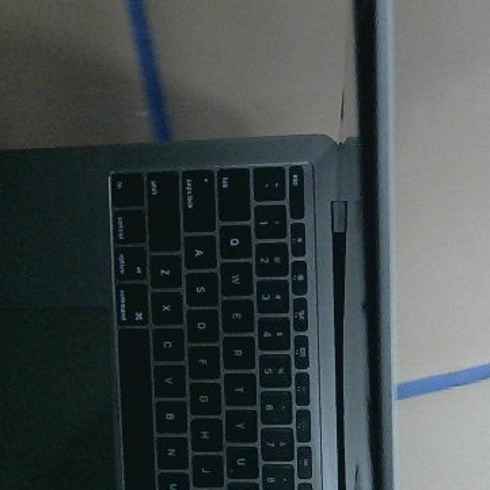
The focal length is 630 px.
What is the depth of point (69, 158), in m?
0.310
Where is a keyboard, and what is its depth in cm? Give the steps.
Pixel: (215, 269)
Opposite edges: (119, 395), (315, 390)
Size in the image = sqrt((315 - 119)^2 + (395 - 390)^2) = 196 px
Physical size ≈ 9.8 cm
Depth = focal length * physical size / size in the image = 630 * 9.8 / 196 = 31.5 cm
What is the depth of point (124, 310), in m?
0.307
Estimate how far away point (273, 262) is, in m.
0.293
